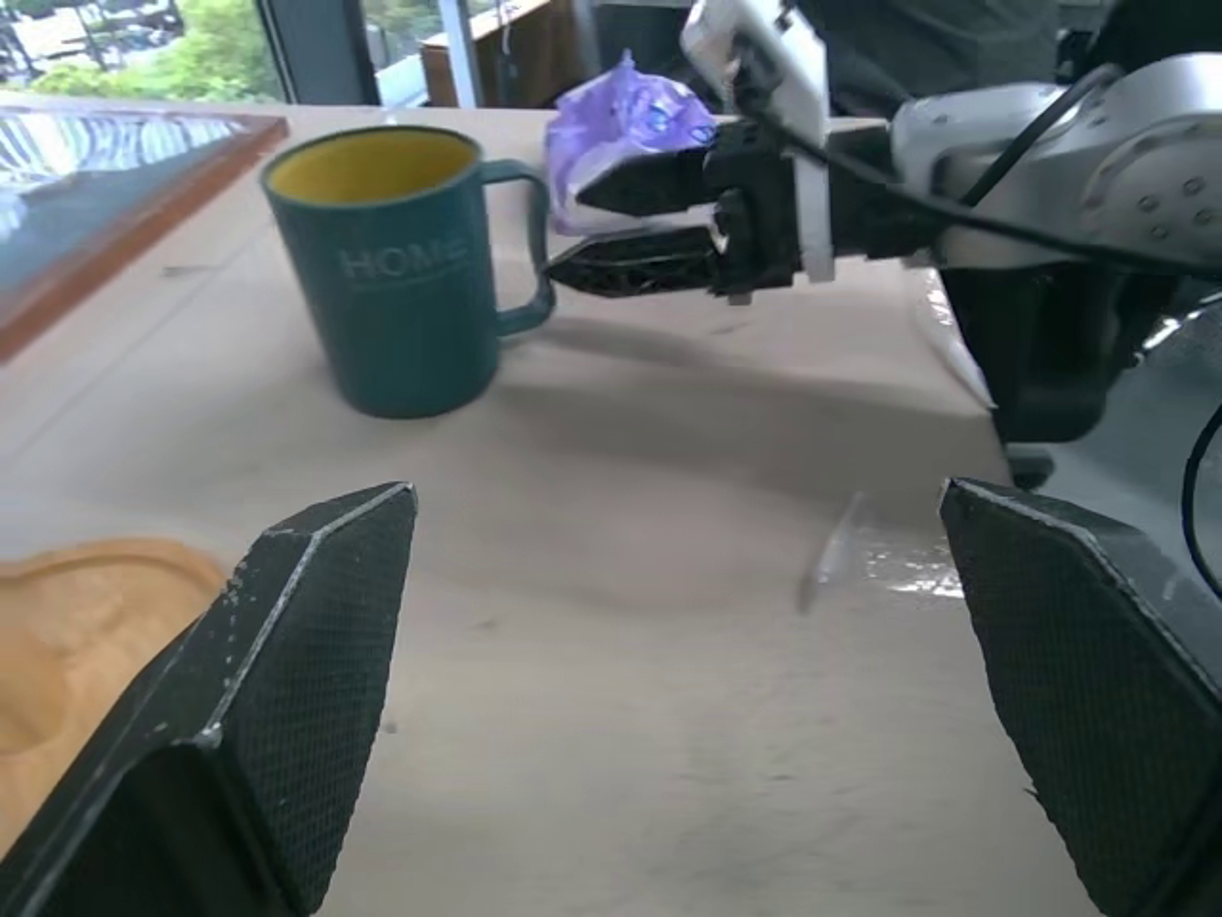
The mug is approximately 105 millimeters in width.
The purple-and-white plastic bag and the mug differ in depth, and the closer of them is the mug.
The purple-and-white plastic bag at (621, 115) lies at a distance from the mug at (379, 209) of about 192 millimeters.
